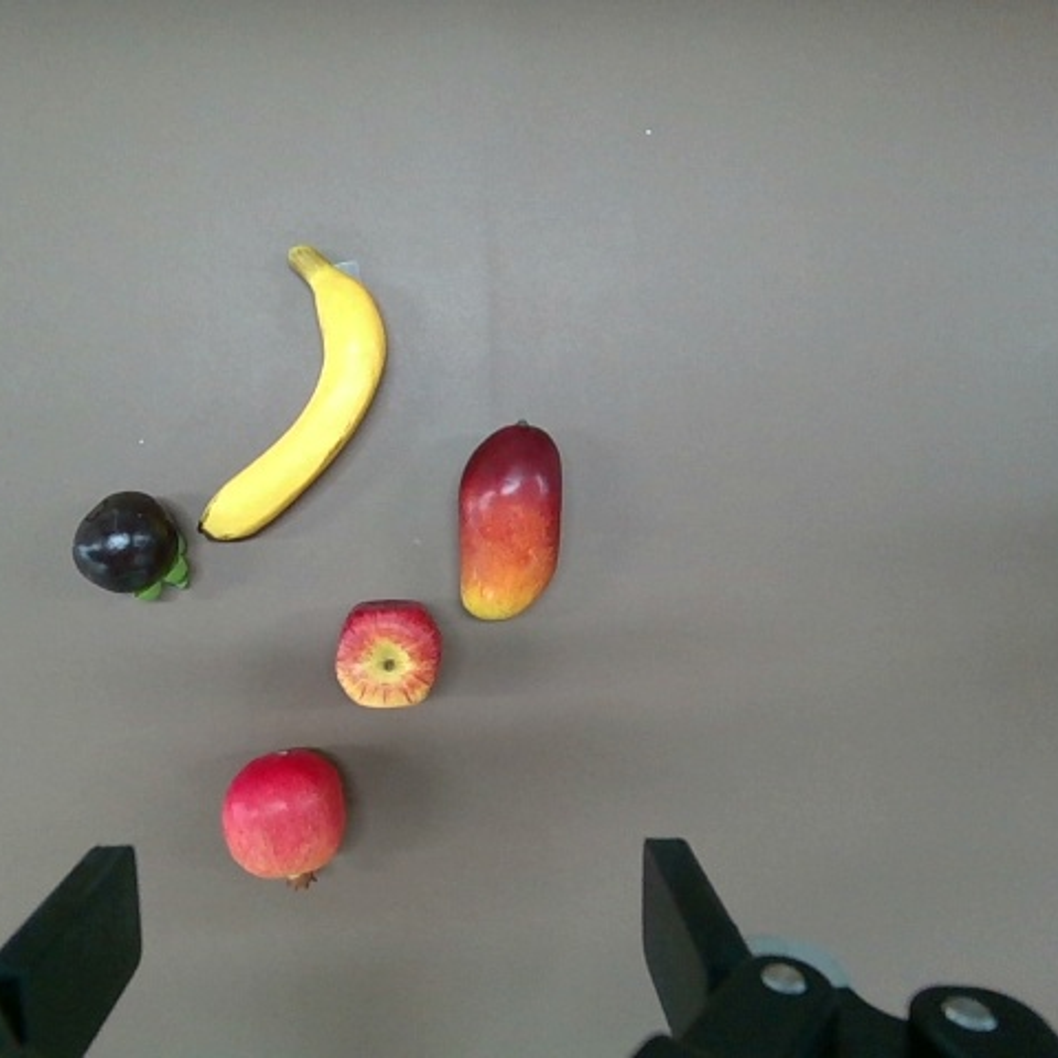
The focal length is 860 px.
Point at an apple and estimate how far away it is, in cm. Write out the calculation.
Position in the image: (391, 640)
Endpoints: (387, 600), (387, 706)
Span in pixels = 706 - 600 = 106 px
Physical span ~ 6.3 cm
Distance from the camera = focal length * physical span / span in pixels = 860 * 6.3 / 106 = 51.1 cm
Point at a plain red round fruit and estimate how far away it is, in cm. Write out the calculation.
Position in the image: (283, 805)
Endpoints: (283, 750), (283, 878)
Span in pixels = 878 - 750 = 128 px
Physical span ~ 7.6 cm
Distance from the camera = focal length * physical span / span in pixels = 860 * 7.6 / 128 = 51.1 cm
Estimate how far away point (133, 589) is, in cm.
52.1
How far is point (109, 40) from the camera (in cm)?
52.0
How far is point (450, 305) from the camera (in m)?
0.541
